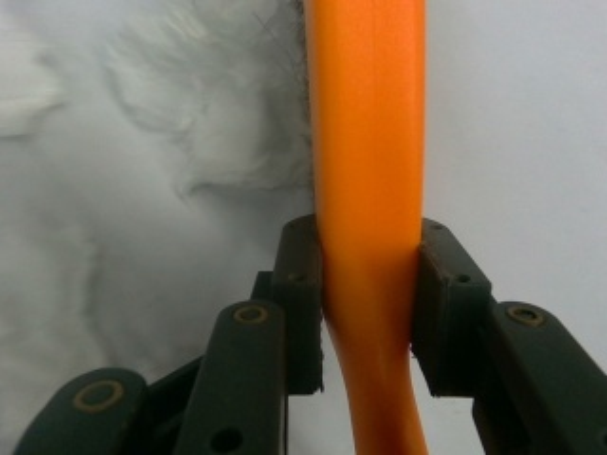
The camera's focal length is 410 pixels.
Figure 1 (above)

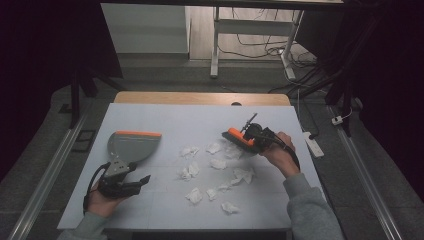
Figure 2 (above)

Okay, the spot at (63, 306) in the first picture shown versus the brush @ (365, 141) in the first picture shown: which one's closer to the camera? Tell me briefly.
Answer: The brush @ (365, 141) in the first picture shown is nearer.
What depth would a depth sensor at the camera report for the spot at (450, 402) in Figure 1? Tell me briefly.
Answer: Its depth is about 168 mm.
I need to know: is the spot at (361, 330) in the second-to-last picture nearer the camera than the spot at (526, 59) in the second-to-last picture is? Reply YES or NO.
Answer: YES
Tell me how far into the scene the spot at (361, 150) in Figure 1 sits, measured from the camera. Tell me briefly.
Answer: About 83 mm from the camera.
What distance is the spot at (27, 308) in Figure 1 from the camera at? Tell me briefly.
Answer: The spot at (27, 308) in Figure 1 sits about 125 mm away.
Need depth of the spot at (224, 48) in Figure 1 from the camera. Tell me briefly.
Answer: It's about 144 mm away.
